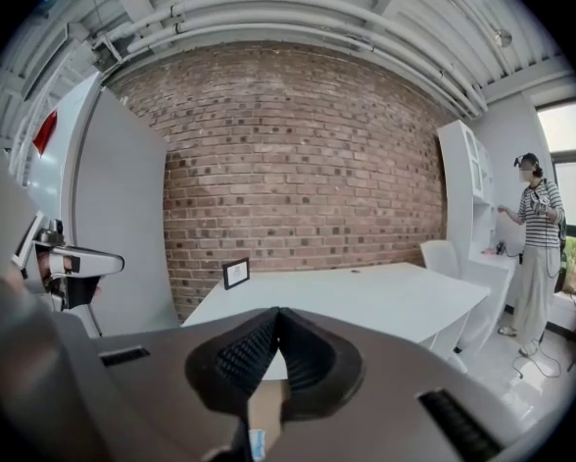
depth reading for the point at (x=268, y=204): 79.6 cm
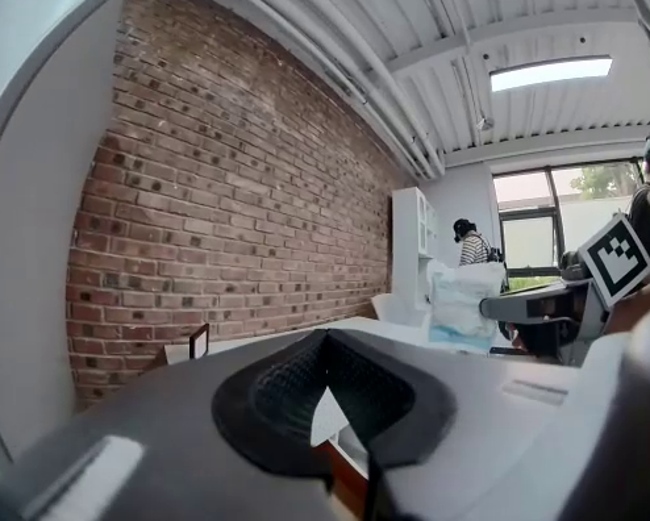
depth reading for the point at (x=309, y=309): 117.9 cm
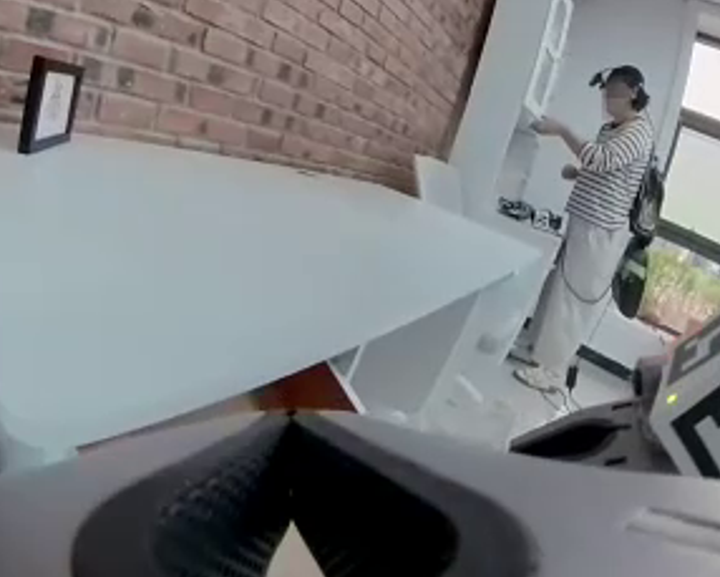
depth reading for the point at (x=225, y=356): 17.2 cm
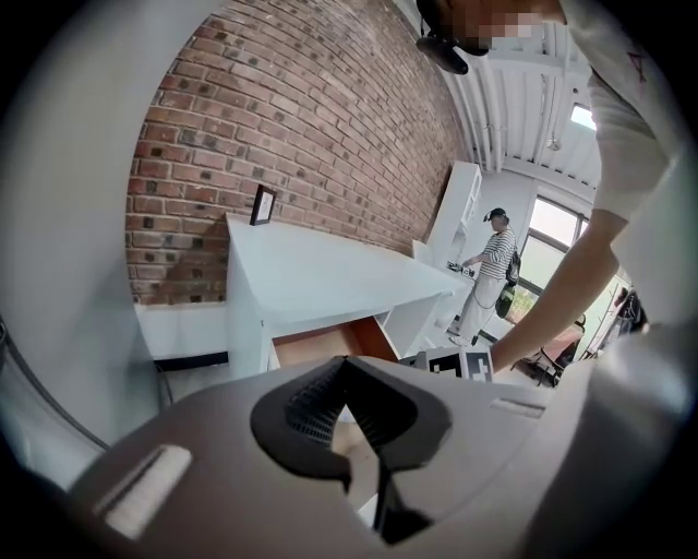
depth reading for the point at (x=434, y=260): 164.3 cm
